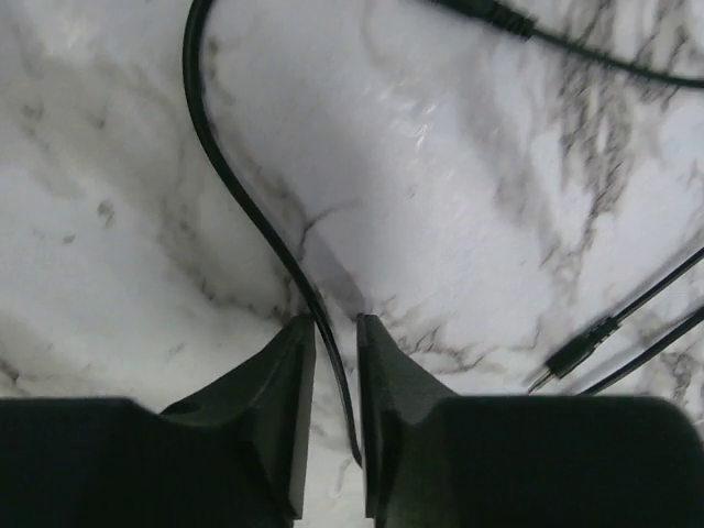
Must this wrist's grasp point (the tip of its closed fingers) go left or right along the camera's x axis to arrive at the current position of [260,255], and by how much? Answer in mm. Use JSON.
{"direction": "left", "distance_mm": 23}

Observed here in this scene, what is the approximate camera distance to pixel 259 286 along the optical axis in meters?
0.14

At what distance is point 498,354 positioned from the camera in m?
0.18

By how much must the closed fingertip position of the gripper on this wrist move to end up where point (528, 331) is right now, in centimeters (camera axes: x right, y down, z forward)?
(7.7, 0.6, 2.5)

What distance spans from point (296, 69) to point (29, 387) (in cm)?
13.8

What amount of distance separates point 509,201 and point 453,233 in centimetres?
2.1

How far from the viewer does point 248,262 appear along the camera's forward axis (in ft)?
0.44

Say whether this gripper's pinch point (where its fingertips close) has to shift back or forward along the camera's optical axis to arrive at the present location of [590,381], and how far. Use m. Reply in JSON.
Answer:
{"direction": "forward", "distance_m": 0.050}

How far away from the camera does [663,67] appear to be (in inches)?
4.94

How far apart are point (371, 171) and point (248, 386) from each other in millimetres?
72

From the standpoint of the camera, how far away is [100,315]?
13.6 cm

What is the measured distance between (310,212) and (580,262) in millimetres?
102

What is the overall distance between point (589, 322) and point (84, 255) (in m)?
0.18

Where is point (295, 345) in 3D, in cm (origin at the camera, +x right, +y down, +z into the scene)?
(-1.6, 2.0, 11.2)

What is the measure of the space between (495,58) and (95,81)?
10.2cm

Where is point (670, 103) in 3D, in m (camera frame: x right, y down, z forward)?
(0.097, -0.051, 0.132)

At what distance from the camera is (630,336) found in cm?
18.7

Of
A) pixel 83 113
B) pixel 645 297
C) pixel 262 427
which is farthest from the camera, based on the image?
pixel 645 297

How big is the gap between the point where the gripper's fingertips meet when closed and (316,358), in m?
0.02

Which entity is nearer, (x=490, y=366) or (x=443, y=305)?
(x=443, y=305)

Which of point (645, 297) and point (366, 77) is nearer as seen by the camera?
point (366, 77)

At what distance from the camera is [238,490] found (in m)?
0.06

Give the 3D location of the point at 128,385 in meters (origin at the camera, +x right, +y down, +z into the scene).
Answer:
(-0.081, 0.041, 0.153)

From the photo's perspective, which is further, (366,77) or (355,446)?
(355,446)

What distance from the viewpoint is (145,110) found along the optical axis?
107 mm

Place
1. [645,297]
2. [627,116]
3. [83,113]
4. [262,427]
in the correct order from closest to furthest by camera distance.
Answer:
[262,427] → [83,113] → [627,116] → [645,297]

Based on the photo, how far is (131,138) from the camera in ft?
0.36
